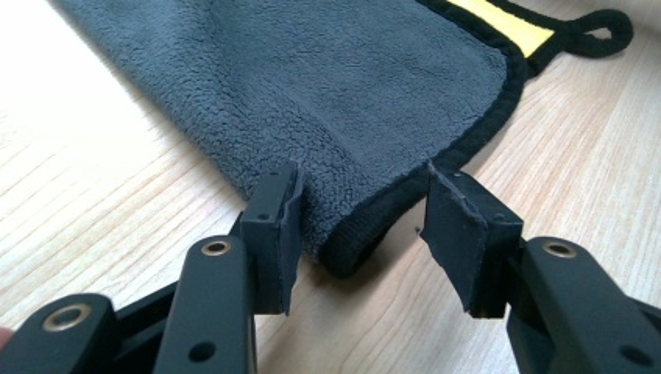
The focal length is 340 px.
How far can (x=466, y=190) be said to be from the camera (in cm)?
8.3

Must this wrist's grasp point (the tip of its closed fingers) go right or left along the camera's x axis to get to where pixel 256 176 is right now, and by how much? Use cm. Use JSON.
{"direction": "left", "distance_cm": 3.3}

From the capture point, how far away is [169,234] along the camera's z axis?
11.7 cm

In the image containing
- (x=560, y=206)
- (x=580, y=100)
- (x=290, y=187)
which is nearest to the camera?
(x=290, y=187)

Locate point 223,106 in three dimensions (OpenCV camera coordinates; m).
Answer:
(-0.040, -0.030, 0.126)

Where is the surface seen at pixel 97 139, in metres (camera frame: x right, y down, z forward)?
(-0.092, -0.019, 0.133)

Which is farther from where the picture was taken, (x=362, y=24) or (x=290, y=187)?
(x=362, y=24)

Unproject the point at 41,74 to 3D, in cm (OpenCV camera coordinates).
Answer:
(-12.6, -5.0, 14.7)

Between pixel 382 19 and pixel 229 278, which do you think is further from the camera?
pixel 382 19

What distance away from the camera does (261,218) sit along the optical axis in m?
0.073

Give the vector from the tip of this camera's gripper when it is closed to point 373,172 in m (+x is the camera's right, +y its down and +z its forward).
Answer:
(0.005, -0.013, 0.004)

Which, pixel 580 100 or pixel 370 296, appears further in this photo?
pixel 580 100

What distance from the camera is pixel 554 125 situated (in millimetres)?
164

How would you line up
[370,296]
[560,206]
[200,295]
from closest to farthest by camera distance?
[200,295]
[370,296]
[560,206]

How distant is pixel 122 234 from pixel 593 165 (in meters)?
0.197

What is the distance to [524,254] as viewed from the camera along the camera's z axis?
0.068 metres

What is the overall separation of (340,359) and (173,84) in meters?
0.116

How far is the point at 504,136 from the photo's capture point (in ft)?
0.514

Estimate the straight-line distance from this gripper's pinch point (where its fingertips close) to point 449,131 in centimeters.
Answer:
5.7

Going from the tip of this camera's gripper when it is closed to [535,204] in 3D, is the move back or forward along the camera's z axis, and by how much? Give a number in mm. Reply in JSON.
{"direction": "forward", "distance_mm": 26}

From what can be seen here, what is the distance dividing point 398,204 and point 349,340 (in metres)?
0.045

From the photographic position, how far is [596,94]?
0.180m

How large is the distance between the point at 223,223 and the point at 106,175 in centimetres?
4.9

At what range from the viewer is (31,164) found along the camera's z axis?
124mm

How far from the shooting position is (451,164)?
0.127 metres

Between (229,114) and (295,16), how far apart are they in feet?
0.272

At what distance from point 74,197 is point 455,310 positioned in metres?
0.139
